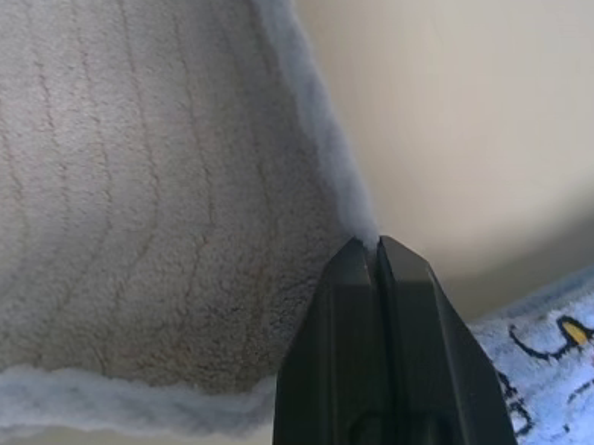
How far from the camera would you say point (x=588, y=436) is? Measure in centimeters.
13.8 centimeters

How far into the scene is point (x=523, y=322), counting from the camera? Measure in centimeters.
14.0 centimeters

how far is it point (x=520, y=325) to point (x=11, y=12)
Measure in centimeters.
15.2 centimeters

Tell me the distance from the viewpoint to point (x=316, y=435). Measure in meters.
0.077 meters

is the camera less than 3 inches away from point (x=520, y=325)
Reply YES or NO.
NO

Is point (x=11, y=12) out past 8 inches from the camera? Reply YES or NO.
NO

